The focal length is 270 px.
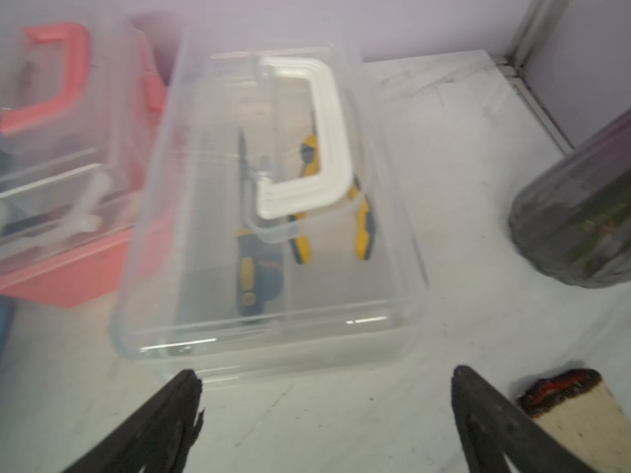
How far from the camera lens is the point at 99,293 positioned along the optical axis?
24.9cm

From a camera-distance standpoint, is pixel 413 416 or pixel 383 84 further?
pixel 383 84

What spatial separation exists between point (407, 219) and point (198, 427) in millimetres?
256

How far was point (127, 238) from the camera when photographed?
21.7cm

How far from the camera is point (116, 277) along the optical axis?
0.242 m

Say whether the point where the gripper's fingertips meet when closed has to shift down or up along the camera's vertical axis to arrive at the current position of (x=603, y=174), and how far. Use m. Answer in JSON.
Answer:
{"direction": "up", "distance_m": 0.091}

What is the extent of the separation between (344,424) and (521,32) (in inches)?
23.59

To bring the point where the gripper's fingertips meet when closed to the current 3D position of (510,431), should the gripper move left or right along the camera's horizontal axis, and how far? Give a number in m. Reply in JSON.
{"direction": "right", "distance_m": 0.046}

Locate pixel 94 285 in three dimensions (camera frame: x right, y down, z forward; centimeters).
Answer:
(-19.4, 4.0, 23.8)

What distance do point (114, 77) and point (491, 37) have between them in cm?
54.1

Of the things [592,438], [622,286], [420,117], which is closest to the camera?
[592,438]

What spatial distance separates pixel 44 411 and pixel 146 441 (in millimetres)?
233

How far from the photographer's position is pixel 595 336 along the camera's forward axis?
0.737 ft

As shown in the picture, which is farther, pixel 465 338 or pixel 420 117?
pixel 420 117

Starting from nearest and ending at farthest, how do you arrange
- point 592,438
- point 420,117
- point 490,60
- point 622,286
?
point 592,438 → point 622,286 → point 420,117 → point 490,60

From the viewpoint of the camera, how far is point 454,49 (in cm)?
44.0

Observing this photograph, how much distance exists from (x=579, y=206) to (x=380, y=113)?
0.245m

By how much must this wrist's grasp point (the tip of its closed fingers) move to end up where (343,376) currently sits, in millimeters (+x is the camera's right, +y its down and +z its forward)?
(20, 57, 122)

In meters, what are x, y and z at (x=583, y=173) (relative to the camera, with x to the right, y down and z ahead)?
(0.210, -0.046, 0.202)

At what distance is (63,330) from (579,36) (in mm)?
716

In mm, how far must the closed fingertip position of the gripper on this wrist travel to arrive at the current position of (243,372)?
151

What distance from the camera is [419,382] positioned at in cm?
21.4

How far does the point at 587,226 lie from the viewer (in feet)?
0.650

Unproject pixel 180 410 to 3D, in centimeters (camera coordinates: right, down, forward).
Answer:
(-4.3, 5.2, 8.7)

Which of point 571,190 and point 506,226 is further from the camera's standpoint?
point 506,226

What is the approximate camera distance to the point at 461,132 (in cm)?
34.6

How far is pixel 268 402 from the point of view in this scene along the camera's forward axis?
0.694 ft
